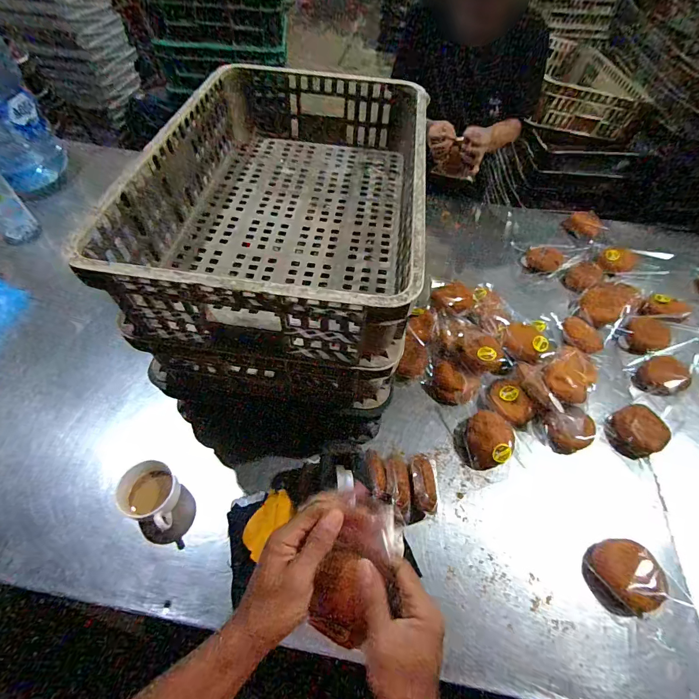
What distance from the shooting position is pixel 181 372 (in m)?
0.589

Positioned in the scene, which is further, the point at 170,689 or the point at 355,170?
the point at 355,170

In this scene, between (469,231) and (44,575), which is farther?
(469,231)

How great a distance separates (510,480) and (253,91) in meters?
0.930

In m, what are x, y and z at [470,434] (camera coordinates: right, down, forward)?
(0.230, 0.161, 0.704)

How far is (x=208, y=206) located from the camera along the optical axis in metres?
0.676

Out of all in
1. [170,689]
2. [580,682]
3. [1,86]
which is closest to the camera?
[170,689]

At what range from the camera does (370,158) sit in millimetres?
810

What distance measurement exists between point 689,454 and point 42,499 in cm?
121.5

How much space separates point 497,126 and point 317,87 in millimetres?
569

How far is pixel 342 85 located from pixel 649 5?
1392 millimetres

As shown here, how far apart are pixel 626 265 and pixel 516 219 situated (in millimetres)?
333

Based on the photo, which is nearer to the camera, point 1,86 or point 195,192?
point 195,192

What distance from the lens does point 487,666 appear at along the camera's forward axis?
1.758 feet

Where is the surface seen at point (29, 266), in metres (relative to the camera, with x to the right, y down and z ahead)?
(-0.846, -0.219, 0.978)

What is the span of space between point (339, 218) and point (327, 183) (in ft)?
0.394

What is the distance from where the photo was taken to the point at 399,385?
2.512 feet

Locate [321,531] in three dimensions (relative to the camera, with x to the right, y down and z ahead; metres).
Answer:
(-0.026, 0.167, 0.338)

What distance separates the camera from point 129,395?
75.0 cm

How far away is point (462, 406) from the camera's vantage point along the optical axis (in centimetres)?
75.1

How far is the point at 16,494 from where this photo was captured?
2.013 feet

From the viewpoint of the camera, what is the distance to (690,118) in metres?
1.183

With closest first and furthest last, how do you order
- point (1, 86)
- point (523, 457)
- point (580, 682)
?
1. point (580, 682)
2. point (523, 457)
3. point (1, 86)
